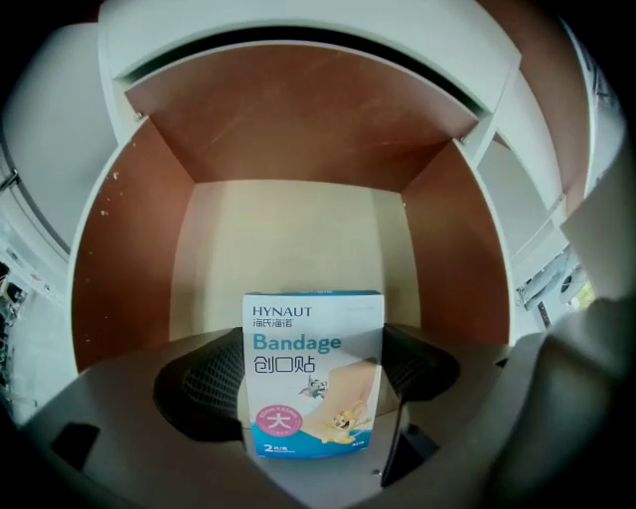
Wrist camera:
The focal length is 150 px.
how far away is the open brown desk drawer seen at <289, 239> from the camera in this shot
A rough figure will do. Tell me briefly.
14 cm, roughly.

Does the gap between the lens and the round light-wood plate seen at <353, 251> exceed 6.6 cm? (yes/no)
This image doesn't seem to have a round light-wood plate in it.

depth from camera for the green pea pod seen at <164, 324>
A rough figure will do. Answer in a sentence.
This photo doesn't show any green pea pod.

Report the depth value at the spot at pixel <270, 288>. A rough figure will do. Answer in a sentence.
It's roughly 13 cm from the lens.

